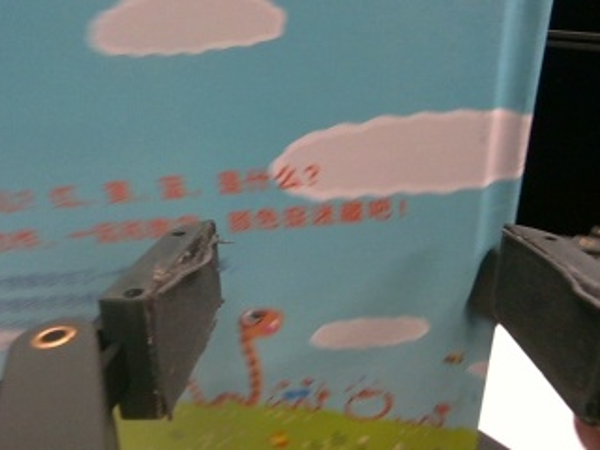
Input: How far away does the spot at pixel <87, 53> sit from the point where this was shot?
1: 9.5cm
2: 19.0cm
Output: 1: 9.5cm
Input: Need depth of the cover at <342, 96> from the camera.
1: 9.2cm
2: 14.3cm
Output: 1: 9.2cm
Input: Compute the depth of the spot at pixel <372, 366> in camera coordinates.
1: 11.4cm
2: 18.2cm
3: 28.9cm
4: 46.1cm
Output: 1: 11.4cm
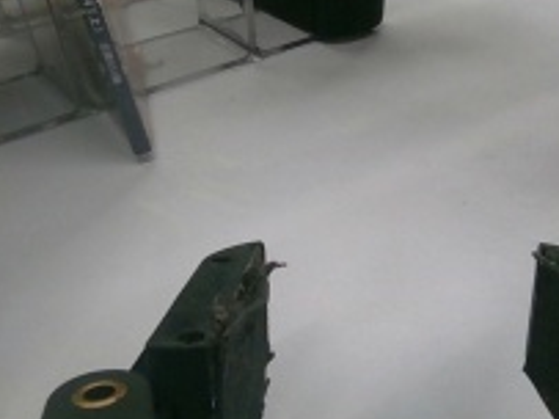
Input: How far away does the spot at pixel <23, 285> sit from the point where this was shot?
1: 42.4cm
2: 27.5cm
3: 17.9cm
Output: 3: 17.9cm
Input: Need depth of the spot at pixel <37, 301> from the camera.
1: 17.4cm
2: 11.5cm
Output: 1: 17.4cm
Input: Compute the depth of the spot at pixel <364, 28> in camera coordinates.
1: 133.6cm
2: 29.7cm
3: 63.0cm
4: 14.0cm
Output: 2: 29.7cm
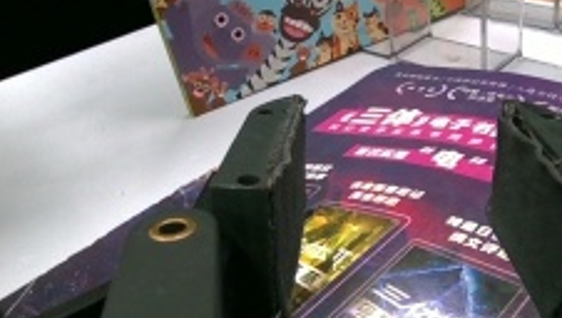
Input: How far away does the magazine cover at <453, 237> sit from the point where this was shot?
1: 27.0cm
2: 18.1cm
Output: 2: 18.1cm
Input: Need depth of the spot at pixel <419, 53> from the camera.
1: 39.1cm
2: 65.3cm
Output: 1: 39.1cm
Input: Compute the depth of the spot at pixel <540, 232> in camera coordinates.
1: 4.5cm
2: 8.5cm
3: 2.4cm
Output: 2: 8.5cm
